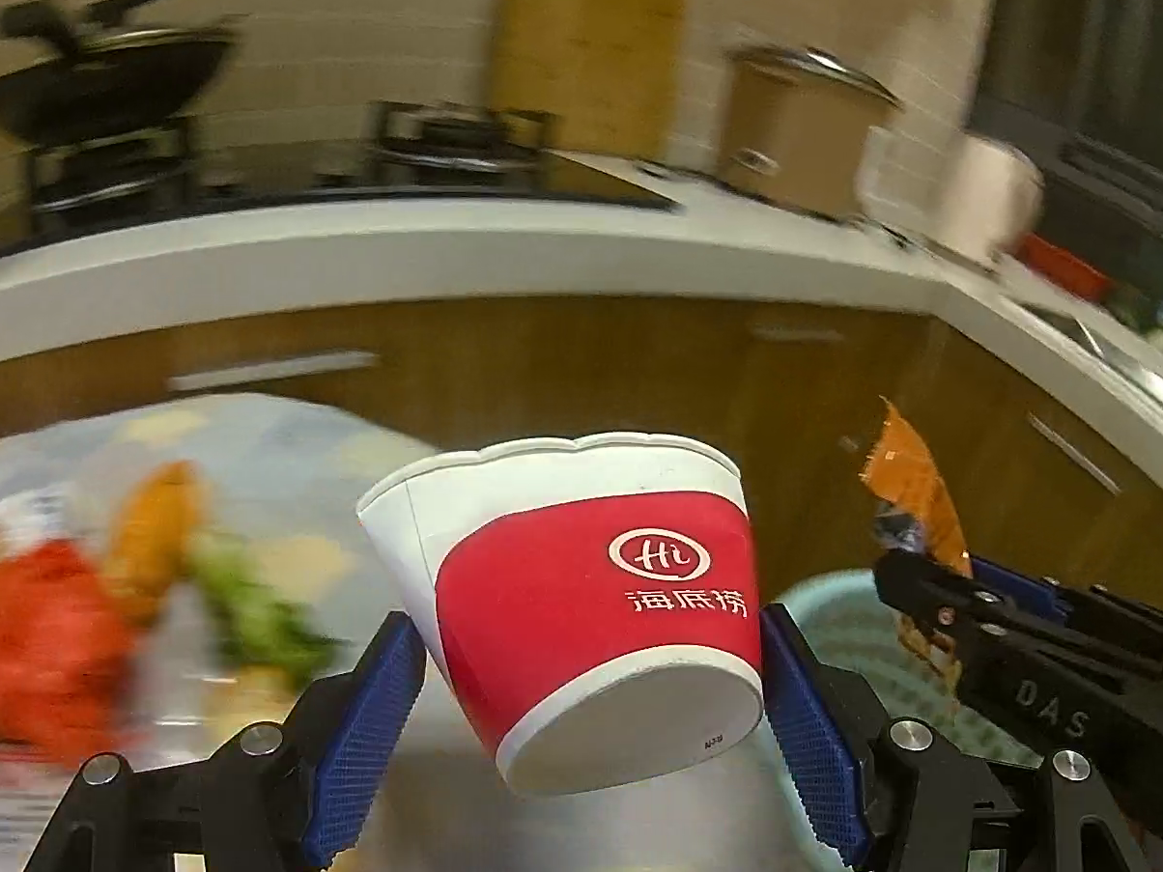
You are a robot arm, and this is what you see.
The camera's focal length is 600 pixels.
the red-and-white paper cup aperture needed ... 63 millimeters
